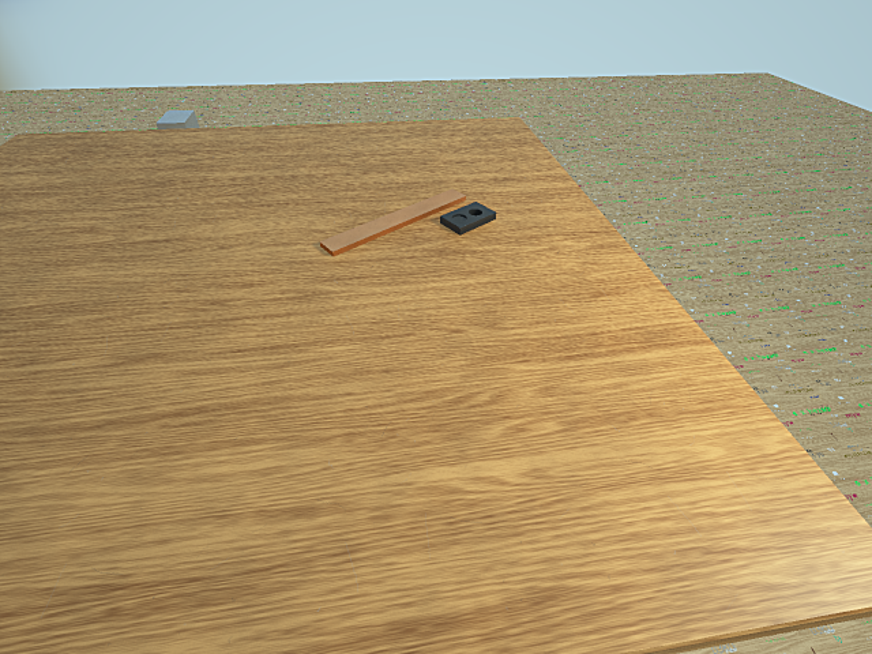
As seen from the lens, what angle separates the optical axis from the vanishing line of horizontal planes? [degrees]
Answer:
43
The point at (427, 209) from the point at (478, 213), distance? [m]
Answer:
0.083
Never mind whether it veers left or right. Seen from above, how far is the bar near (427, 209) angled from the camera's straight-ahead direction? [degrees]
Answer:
47
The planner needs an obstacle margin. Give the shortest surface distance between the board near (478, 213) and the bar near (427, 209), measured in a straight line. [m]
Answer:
0.028
